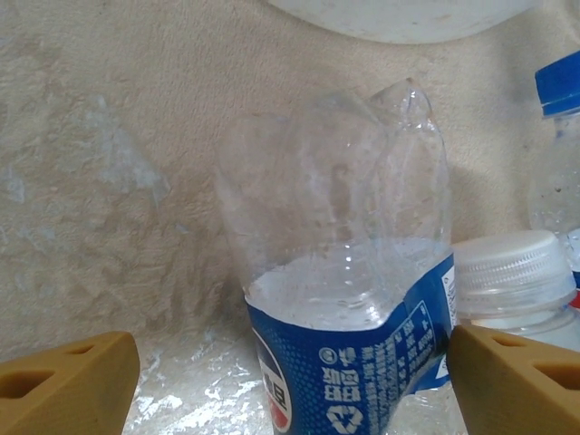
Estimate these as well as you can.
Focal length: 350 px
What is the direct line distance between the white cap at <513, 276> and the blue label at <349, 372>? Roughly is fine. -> 66 mm
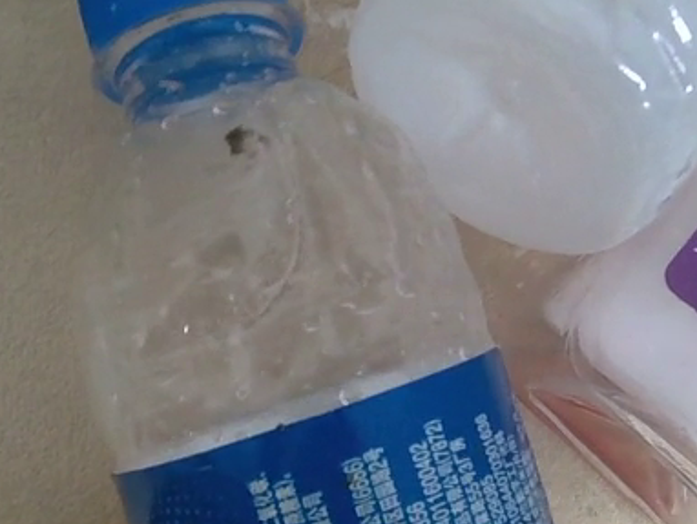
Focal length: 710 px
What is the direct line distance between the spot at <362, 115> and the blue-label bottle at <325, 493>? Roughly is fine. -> 50 mm
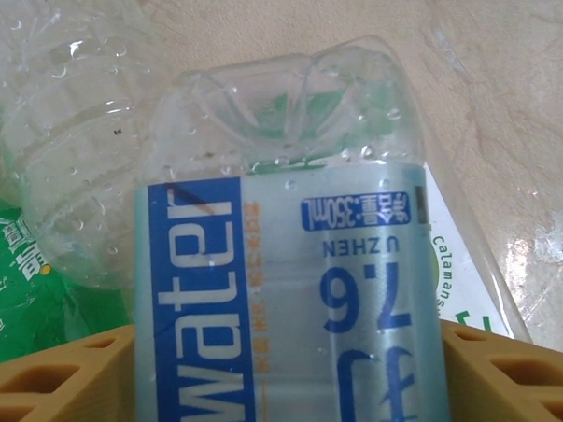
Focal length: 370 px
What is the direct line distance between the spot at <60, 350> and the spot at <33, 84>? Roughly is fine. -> 79 mm
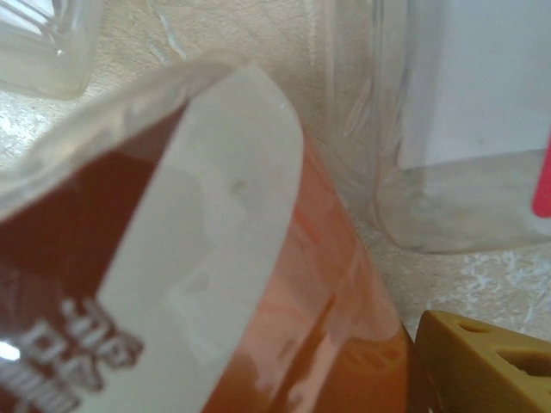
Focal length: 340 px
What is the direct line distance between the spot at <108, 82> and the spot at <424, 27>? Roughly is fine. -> 73 mm
